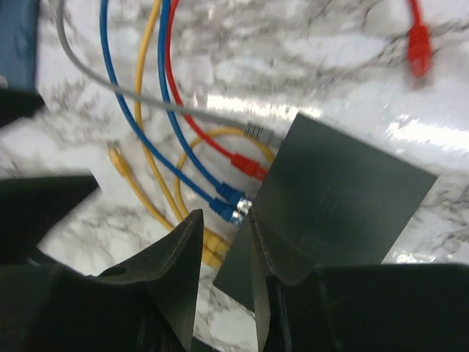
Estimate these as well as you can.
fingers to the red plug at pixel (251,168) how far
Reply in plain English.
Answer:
I estimate 8.7cm.
